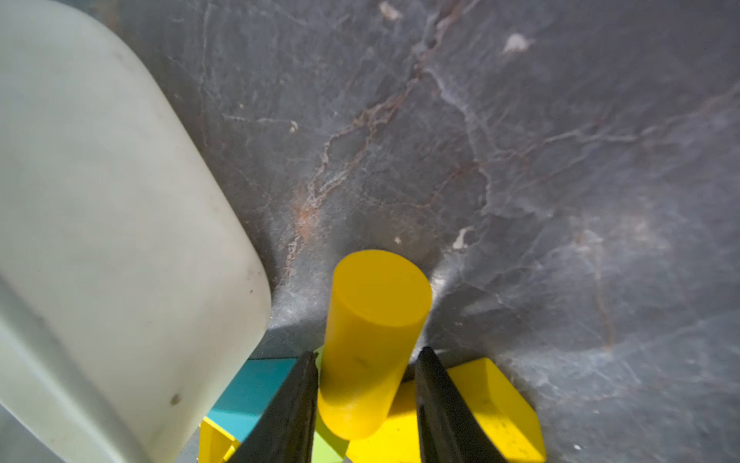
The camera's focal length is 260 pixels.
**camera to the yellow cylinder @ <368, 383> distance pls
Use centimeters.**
Approx. 7.8cm.

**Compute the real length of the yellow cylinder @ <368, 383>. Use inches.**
Approx. 2.5in.

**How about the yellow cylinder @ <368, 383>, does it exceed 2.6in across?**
No.

